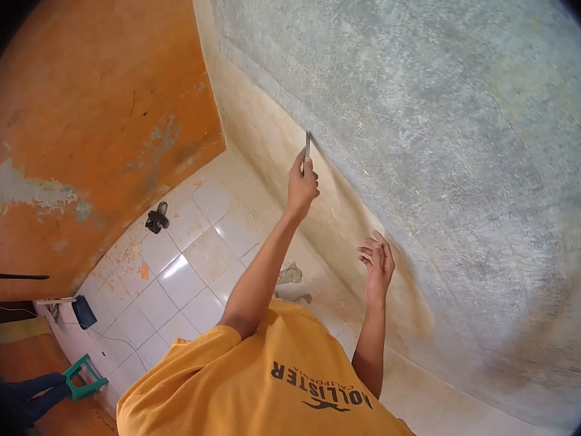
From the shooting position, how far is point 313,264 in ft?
5.078

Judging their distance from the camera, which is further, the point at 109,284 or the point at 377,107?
the point at 109,284

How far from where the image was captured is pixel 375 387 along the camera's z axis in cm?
36.6

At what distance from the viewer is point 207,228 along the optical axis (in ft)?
5.072

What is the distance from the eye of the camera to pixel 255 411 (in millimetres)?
163

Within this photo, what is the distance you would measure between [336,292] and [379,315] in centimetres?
116.5

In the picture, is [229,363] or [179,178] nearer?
[229,363]

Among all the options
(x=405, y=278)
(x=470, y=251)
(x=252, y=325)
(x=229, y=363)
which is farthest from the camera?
(x=405, y=278)

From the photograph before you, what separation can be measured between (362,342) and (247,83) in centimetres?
81.0

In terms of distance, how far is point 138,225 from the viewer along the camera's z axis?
4.852ft

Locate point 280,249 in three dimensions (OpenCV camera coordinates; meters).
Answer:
(-0.019, 0.062, 0.436)

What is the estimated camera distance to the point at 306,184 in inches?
18.13

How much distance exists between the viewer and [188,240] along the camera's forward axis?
1516mm

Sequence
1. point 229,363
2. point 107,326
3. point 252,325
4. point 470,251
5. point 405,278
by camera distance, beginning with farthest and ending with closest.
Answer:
point 107,326
point 405,278
point 252,325
point 470,251
point 229,363

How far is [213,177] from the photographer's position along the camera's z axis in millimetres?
1584

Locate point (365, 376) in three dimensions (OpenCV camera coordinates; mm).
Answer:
(165, 352, 387)

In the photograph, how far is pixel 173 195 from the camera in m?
1.534

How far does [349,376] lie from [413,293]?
407 millimetres

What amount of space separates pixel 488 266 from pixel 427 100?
0.940 feet

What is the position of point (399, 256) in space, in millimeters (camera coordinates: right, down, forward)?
(292, 103, 546)

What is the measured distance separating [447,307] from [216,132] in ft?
5.029

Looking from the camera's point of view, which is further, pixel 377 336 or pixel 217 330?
pixel 377 336

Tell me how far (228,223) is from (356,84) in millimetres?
1414
